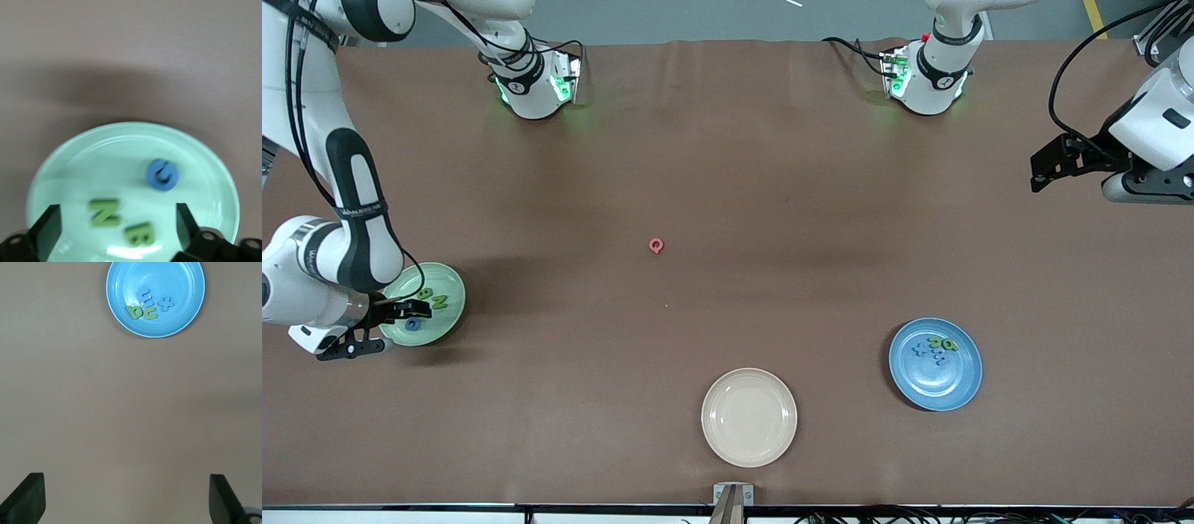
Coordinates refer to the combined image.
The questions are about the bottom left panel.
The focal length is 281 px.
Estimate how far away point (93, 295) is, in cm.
59.4
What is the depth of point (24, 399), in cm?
64.1
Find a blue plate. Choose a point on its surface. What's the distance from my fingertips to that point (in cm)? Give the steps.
Where the fingertips would meet: pixel (126, 489), depth ≈ 16.4 cm
Blue plate: pixel (156, 262), depth ≈ 57.2 cm
Ahead = object depth - fingertip depth = 57.2 - 16.4 = 40.8 cm
Right of the fingertips ≈ 3.4 cm
Down from the fingertips ≈ -31.2 cm
Total distance = √(ahead² + right² + down²) = √(40.8² + 3.4² + (-31.2)²) = 51.5 cm
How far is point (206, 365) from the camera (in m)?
0.612
